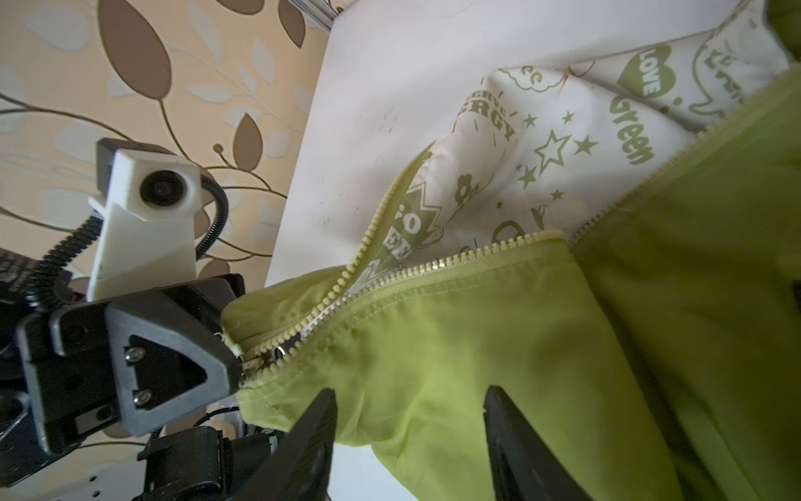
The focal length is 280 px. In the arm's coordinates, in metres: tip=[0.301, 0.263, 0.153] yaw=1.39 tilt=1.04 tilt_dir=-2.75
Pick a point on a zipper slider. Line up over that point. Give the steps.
Zipper slider: at (280, 353)
Where the gripper would land: (492, 387)
Error right in the image ≈ -0.080 m
Error up in the image ≈ 0.015 m
Image right, in the arm's axes = (cos(yaw), sin(yaw)) = (cos(1.39), sin(1.39)) = (0.180, 0.984)
Image up, in the arm's axes = (-sin(yaw), cos(yaw)) = (-0.984, 0.180)
Move = error right × image right + error up × image up = -0.080 × (0.180, 0.984) + 0.015 × (-0.984, 0.180) = (-0.029, -0.076) m
Goal = tip + move = (0.301, 0.263) + (-0.029, -0.076) = (0.272, 0.187) m
Length of the move = √((-0.029)² + (-0.076)²) = 0.081 m
Lined up before the move (within 0.02 m)? 0.081 ≥ 0.02, so no
